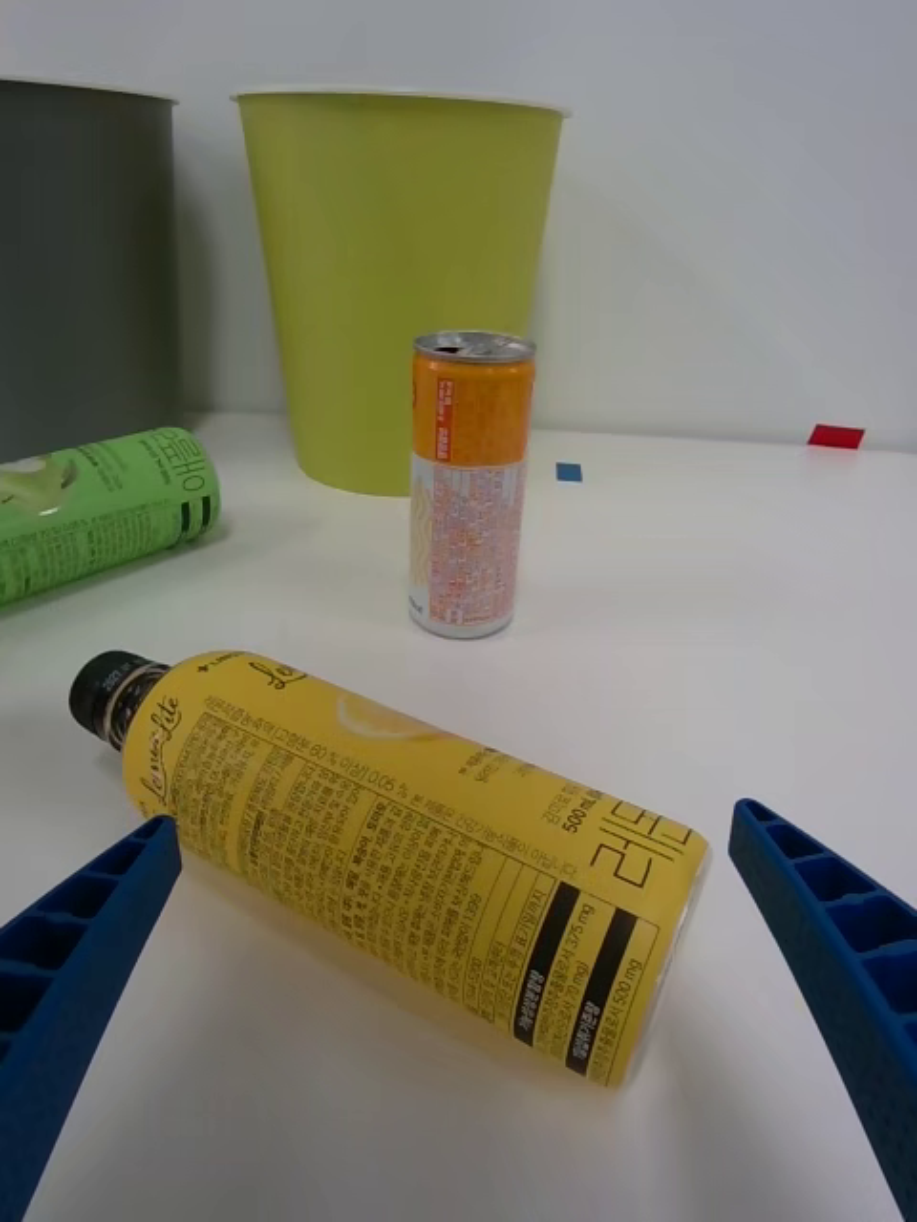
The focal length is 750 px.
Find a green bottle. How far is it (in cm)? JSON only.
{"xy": [98, 506], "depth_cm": 36.8}
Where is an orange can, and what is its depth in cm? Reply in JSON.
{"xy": [469, 487], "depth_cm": 31.8}
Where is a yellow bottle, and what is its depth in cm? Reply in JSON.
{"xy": [409, 862], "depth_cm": 17.9}
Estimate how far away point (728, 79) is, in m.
0.523
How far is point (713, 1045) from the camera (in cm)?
19.9
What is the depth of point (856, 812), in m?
0.275
